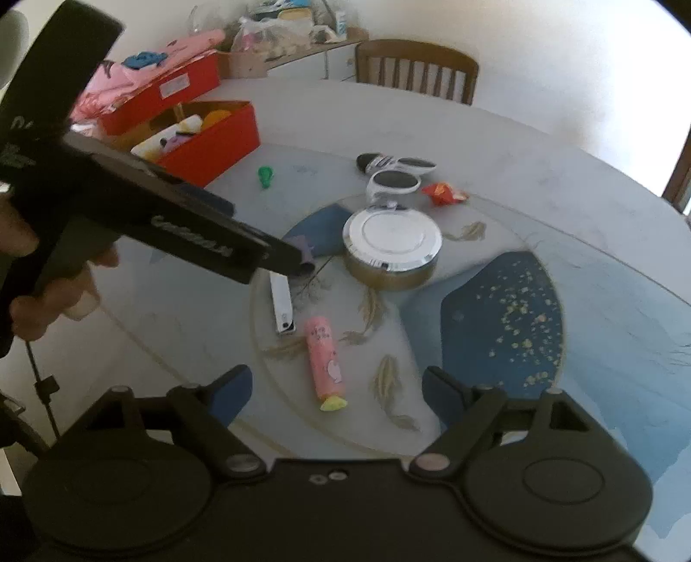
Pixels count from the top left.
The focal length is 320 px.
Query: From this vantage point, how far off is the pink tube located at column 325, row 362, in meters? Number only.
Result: 0.189
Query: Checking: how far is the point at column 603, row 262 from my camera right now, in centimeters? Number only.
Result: 24.3
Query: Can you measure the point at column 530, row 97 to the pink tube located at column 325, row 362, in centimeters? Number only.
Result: 118.0
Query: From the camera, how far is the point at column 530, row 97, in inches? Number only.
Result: 32.2
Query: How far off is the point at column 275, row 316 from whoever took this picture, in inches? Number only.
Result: 8.5
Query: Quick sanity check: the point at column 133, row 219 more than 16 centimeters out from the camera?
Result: No
